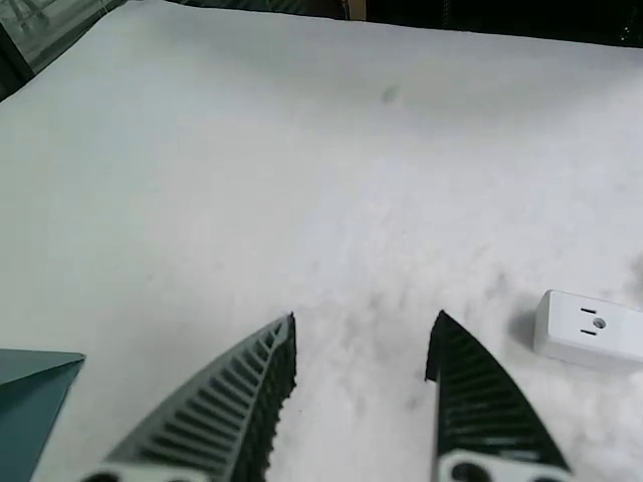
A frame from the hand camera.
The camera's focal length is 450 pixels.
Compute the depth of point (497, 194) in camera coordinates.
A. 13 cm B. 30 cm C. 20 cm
B
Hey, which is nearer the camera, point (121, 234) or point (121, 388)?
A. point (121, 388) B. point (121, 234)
A
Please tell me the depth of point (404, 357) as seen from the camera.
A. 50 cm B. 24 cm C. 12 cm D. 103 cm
B
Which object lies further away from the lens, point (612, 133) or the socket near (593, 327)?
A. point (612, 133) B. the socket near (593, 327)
A
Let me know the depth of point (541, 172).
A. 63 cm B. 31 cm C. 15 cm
B
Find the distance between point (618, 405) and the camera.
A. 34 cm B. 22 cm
B
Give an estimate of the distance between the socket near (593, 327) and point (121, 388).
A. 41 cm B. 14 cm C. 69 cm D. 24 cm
D
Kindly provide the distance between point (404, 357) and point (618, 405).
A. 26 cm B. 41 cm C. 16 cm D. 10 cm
D
